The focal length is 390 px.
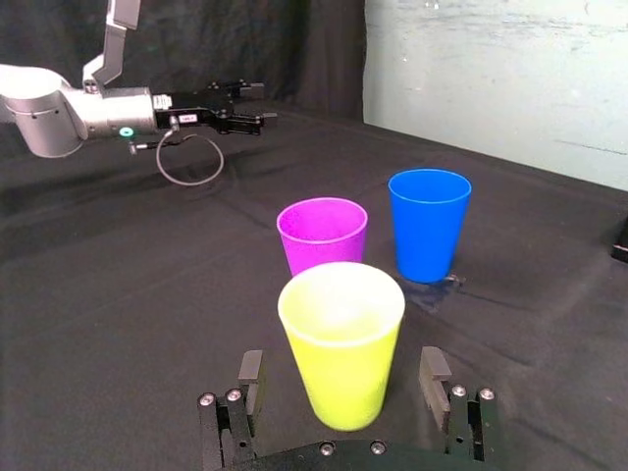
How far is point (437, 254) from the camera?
0.310 meters

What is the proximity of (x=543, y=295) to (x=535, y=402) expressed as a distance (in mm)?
106

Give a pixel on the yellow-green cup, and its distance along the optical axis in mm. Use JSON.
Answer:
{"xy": [340, 344], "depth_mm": 167}

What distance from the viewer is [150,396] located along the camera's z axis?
25.3cm

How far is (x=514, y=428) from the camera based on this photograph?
0.217 metres

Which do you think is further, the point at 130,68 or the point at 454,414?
the point at 130,68

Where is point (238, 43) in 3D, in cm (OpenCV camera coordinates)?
(-18.0, -45.4, 87.9)

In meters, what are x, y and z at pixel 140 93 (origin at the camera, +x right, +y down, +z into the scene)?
(-0.210, -0.176, 0.455)

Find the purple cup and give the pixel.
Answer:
(322, 234)

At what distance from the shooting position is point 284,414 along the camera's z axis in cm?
23.6

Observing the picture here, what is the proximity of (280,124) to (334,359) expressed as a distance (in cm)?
68.2

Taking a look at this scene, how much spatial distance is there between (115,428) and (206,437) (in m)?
0.133

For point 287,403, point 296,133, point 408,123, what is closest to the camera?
point 287,403

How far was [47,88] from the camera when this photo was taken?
415 mm

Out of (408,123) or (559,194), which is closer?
(559,194)

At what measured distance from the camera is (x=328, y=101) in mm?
1033

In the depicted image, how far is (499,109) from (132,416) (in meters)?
0.830

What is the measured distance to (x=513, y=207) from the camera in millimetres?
428

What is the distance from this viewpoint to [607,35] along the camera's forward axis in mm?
605
